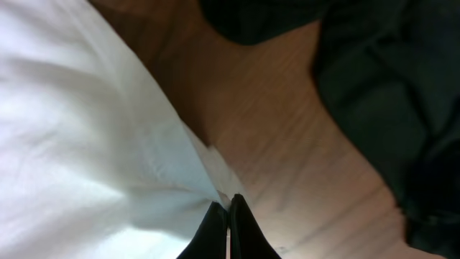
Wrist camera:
1. What distance along the pointing axis separates the jaws from the white hem at pixel (208, 173)?
[1] 106 mm [2] 202 mm
[1]
2. To grab the white hem at pixel (208, 173), do I steer left or right?
[1] right [2] left
[2]
